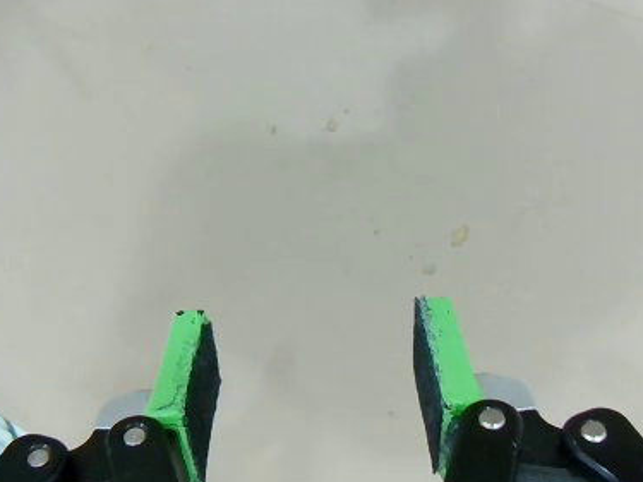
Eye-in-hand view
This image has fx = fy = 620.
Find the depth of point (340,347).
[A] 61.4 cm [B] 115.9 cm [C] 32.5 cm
C
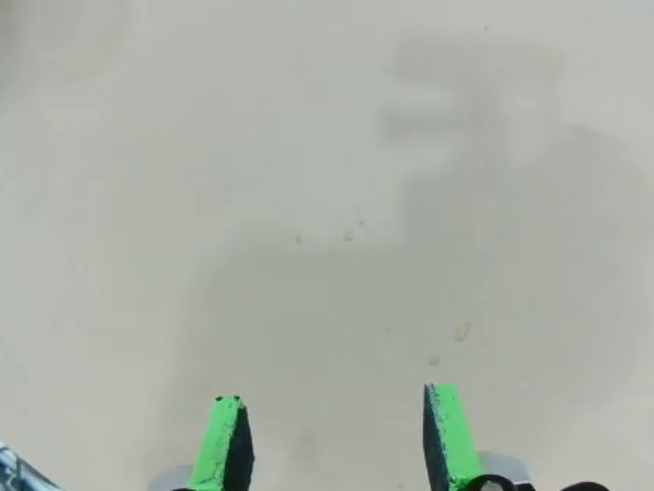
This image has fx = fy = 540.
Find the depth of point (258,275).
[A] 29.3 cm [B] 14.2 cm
A
